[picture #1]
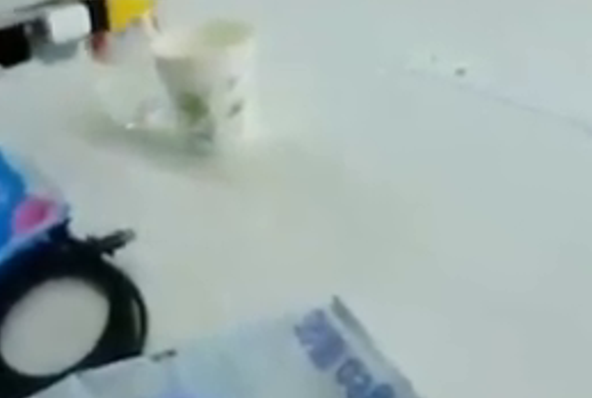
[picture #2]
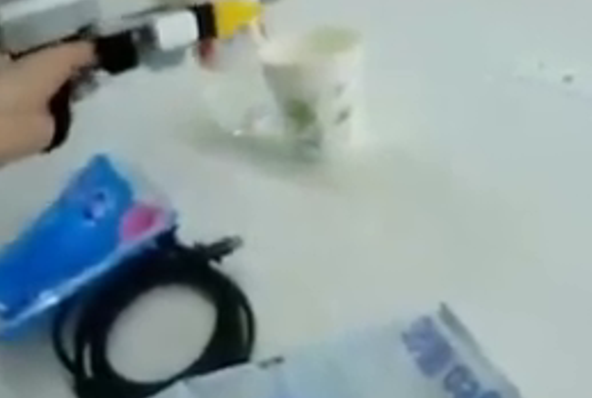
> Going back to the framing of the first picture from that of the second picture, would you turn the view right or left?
right
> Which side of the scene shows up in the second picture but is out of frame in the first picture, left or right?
left
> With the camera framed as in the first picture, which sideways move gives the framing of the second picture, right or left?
left
